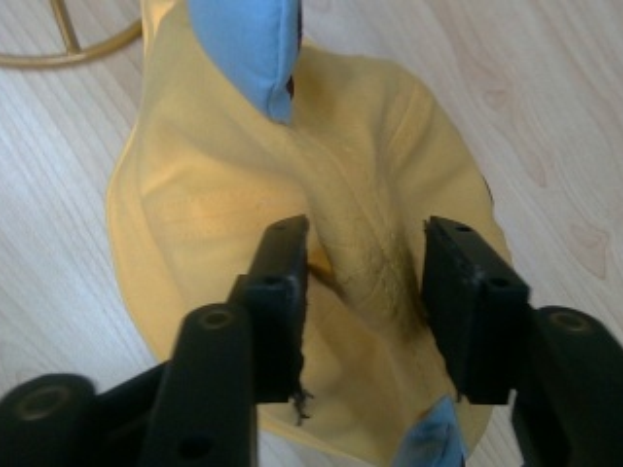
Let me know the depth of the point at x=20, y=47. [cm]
approx. 20.4 cm
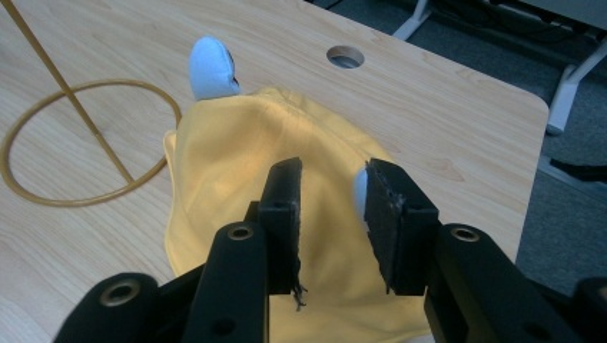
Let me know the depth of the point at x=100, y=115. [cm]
approx. 32.1 cm
